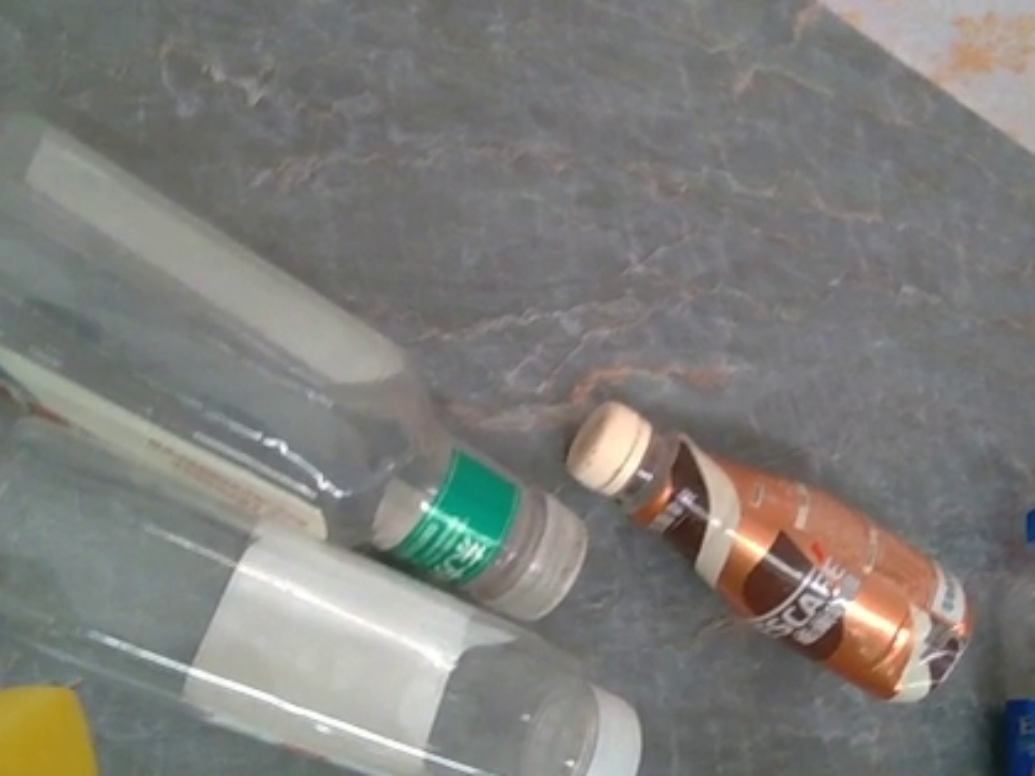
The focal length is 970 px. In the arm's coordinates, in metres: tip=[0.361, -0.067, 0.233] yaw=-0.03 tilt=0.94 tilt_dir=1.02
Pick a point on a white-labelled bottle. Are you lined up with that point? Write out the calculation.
White-labelled bottle: pixel (52, 277)
Going straight down, the gripper lands at: (132, 718)
Gap right in the image: about -0.042 m
Gap up in the image: about 0.100 m
Image right, in the arm's axes = (cos(yaw), sin(yaw)) = (cos(-0.03), sin(-0.03)) = (1.000, -0.030)
Image up, in the arm's axes = (-sin(yaw), cos(yaw)) = (0.030, 1.000)
Move = gap right * image right + gap up * image up = -0.042 * (1.000, -0.030) + 0.100 * (0.030, 1.000) = (-0.039, 0.101) m
Target = tip + move = (0.361, -0.067) + (-0.039, 0.101) = (0.322, 0.034) m
Distance to move = sqrt((-0.039)^2 + 0.101^2) = 0.108 m
Lined up (within 0.02 m)? 0.108 >= 0.02, so no
